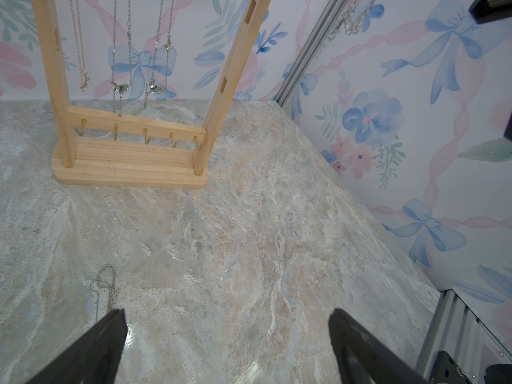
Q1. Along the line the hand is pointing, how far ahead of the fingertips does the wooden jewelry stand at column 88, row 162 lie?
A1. approximately 0.270 m

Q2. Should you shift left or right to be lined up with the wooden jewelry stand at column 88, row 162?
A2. left

